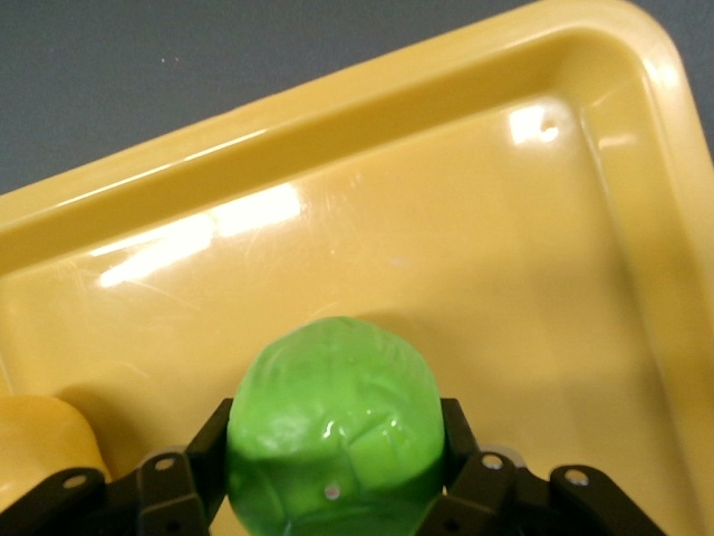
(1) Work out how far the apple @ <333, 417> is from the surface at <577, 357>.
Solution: 11.9 cm or so.
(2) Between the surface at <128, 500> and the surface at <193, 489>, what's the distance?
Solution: About 1.9 cm.
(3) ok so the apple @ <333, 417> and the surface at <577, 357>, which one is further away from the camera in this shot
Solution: The surface at <577, 357> is the farther one.
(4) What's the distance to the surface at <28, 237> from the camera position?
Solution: Around 17.9 cm.
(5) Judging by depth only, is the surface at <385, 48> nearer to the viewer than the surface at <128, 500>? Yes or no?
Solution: no
